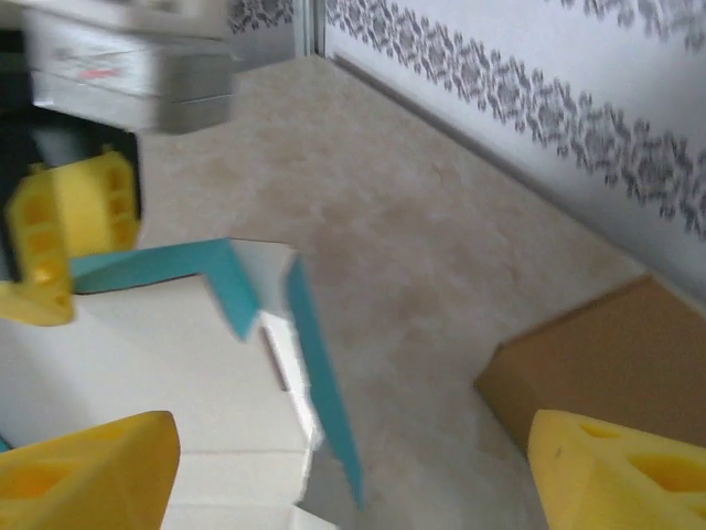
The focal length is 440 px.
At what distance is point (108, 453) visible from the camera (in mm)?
71

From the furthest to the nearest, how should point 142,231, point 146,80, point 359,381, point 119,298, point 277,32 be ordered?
point 277,32 → point 142,231 → point 359,381 → point 119,298 → point 146,80

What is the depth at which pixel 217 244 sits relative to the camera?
0.556 ft

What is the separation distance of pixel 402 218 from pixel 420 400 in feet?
0.66

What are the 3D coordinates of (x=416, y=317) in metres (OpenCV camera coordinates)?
(0.053, 0.040, 0.365)

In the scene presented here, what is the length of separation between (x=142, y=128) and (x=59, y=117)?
7.1cm

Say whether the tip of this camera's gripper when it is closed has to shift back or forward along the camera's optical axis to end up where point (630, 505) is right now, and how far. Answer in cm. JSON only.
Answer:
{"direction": "back", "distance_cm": 3.1}

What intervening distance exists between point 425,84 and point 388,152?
0.462ft

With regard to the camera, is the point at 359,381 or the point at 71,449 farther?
the point at 359,381

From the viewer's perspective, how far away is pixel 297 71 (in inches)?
26.42

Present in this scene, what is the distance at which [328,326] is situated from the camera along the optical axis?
35.6 centimetres

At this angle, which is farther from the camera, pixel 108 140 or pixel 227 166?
pixel 227 166

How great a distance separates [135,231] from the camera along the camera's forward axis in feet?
0.64

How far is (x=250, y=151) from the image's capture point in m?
0.52

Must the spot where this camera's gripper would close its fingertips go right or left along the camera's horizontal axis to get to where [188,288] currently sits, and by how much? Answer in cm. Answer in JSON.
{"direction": "left", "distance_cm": 6.1}

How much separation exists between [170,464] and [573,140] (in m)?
0.49

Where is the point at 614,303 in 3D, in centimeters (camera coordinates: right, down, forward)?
(19.2, 2.4, 31.6)

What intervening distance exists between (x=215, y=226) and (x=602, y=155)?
0.40m

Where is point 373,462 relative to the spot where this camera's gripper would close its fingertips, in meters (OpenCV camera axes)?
(0.013, 0.092, 0.192)

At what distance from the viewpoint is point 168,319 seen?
170 millimetres

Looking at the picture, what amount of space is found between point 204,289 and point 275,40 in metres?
0.69

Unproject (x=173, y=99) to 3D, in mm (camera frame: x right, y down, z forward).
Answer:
(-47, -44, 112)

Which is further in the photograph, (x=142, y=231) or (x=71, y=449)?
(x=142, y=231)

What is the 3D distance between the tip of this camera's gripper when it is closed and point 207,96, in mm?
101

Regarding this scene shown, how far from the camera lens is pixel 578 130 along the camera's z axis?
17.56 inches

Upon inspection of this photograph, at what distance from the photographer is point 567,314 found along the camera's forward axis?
0.31 m

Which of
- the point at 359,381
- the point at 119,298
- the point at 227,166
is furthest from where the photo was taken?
the point at 227,166
